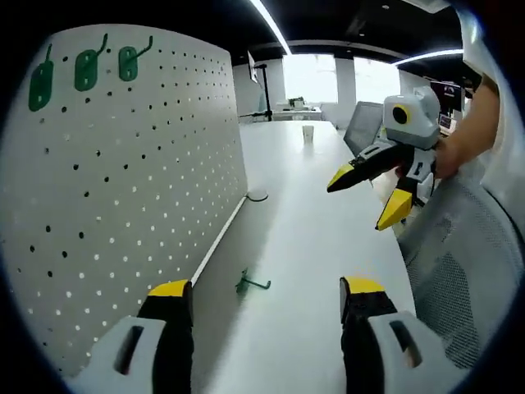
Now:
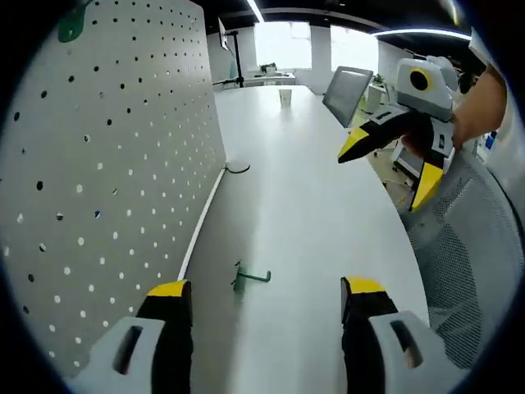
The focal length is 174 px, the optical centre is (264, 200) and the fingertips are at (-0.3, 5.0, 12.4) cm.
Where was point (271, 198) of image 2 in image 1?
[283, 223]
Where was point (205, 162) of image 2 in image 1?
[229, 188]
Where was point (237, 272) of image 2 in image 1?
[242, 277]
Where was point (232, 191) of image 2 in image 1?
[250, 216]
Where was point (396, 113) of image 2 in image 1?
[383, 148]
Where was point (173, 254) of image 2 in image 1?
[185, 268]
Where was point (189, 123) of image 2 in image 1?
[217, 155]
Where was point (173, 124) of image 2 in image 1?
[204, 154]
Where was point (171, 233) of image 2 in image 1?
[186, 250]
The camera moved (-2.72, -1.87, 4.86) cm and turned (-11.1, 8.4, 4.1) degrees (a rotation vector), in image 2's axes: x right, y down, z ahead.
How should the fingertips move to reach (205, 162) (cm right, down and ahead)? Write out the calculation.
Same point in image 1: (229, 188)
Lens distortion: small
Corrected for the turn = (229, 188) rotated by (11.1, -8.4, -4.1) degrees = (198, 156)
Parallax in x = 198 − 205 = -7 px, too small to triangulate
Depth by eye ≈ 28.4 cm
Right of the camera ≈ -10.3 cm
Down from the camera ≈ -6.7 cm
Offset = (right, down, depth) − fingertips = (-10.3, -6.7, 28.4) − (-0.3, 5.0, 12.4) = (-10.0, -11.7, 16.0) cm
Would the fingertips close on that exact spot? no
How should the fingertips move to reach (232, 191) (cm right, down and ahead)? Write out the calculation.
Same point in image 1: (250, 216)
Lens distortion: small
Corrected for the turn = (250, 216) rotated by (11.1, -8.4, -4.1) degrees = (224, 184)
Parallax in x = 224 − 232 = -8 px, too small to triangulate
Depth by eye ≈ 32.9 cm
Right of the camera = (x − centre x) × depth ÷ focal length = (232 − 264) × 32.9 ÷ 174 = -6.1 cm
Down from the camera = (y − centre y) × depth ÷ focal length = (191 − 200) × 32.9 ÷ 174 = -1.7 cm
Offset = (right, down, depth) − fingertips = (-6.1, -1.7, 32.9) − (-0.3, 5.0, 12.4) = (-5.8, -6.7, 20.5) cm
Would the fingertips close on that exact spot? no
